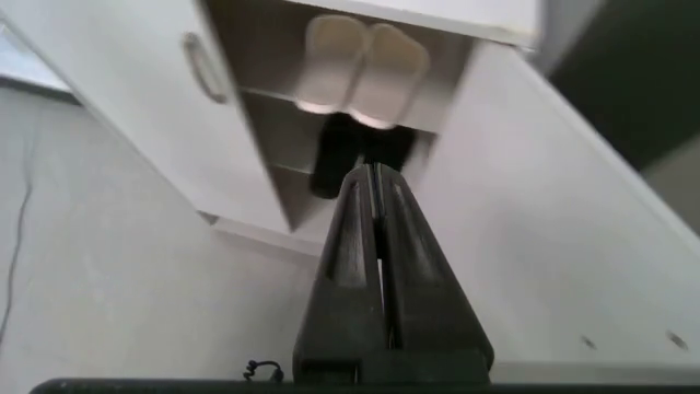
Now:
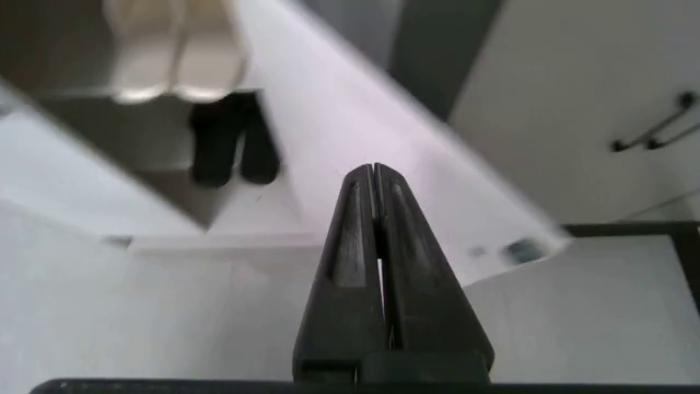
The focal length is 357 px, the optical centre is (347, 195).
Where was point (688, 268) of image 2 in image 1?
out of view
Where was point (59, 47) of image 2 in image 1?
[257, 52]
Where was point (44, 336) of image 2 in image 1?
[120, 281]
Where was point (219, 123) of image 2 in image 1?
[345, 142]
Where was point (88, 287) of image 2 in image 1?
[167, 249]
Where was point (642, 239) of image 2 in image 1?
out of view
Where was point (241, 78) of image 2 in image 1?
[403, 116]
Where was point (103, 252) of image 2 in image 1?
[189, 222]
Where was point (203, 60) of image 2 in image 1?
[376, 94]
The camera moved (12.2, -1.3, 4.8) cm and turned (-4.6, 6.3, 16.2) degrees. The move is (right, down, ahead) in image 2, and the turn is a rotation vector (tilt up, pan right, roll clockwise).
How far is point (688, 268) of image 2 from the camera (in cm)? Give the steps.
Match in image 1: out of view, so can't triangulate
Estimated depth ~ 107.6 cm
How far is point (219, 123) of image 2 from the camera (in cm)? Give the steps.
Match in image 1: (345, 142)
Lens distortion: small
Without the rotation = (345, 142) rotated by (4.6, -6.3, -16.2) degrees = (287, 120)
Parallax in x = 287 - 219 = 68 px
Pixels from centre = 287 - 347 = -60 px
Depth = (focal length * move right - pixels from centre * move ahead) / parallax = (357 * 12.2 - (-60) * 4.8) / 68 = (4355.4 - (-288)) / 68 = 4643.4 / 68 = 68.3 cm
